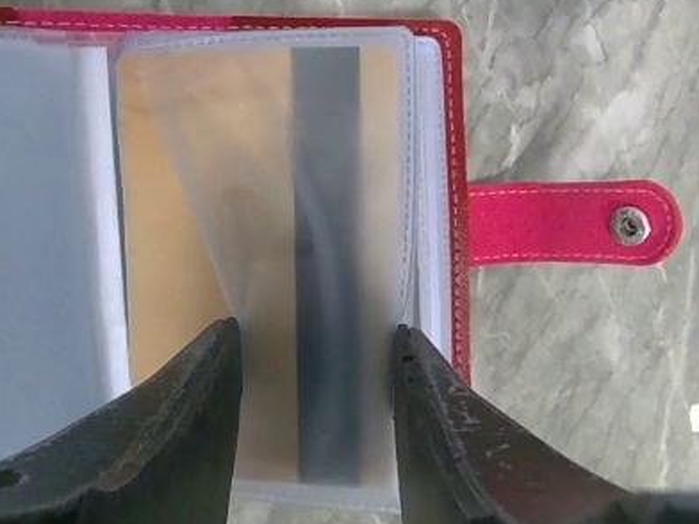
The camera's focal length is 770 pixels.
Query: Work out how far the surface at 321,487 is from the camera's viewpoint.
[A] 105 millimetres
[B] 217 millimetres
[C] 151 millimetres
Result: C
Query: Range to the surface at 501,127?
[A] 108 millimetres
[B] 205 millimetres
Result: B
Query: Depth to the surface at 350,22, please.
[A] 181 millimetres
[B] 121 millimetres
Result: A
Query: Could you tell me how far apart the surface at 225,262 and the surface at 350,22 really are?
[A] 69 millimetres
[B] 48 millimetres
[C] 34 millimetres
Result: A
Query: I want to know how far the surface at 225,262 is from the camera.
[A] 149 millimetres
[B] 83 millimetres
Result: A
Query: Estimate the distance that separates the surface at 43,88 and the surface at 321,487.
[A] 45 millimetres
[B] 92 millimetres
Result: B
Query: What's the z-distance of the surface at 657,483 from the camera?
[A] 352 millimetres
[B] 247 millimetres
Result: B
